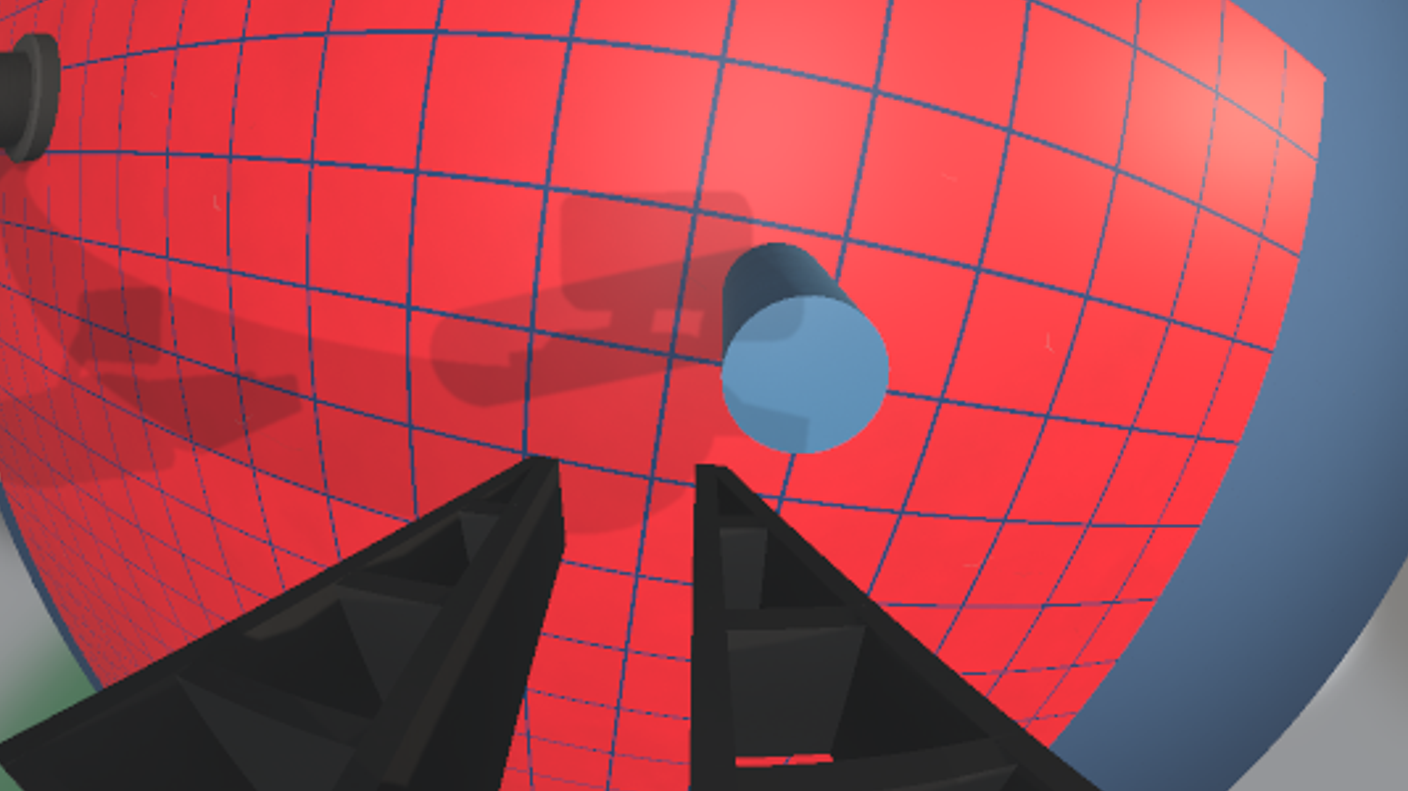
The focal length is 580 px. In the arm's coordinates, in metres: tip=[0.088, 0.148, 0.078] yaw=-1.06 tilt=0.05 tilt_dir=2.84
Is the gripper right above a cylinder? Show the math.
Cylinder: pixel (797, 351)
Going straight down, the gripper lands at: (682, 299)
Offset right in the picture ~ 0.032 m
Offset up in the picture ~ 0.010 m, after correcting for the viewing angle (in raw pixels, the point is below the landing spot)
Picture right, in the arm's axes = (cos(yaw), sin(yaw)) = (cos(-1.06), sin(-1.06)) = (0.489, -0.872)
Picture up, in the arm's axes = (-sin(yaw), cos(yaw)) = (0.872, 0.489)
Move = offset right * picture right + offset up * picture up = 0.032 * (0.489, -0.872) + 0.010 * (0.872, 0.489) = (0.024, -0.023) m
Goal = tip + move = (0.088, 0.148) + (0.024, -0.023) = (0.112, 0.125) m
Length of the move = sqrt(0.024**2 + (-0.023)**2) = 0.033 m
Lined up (within 0.02 m)? 0.033 >= 0.02, so no
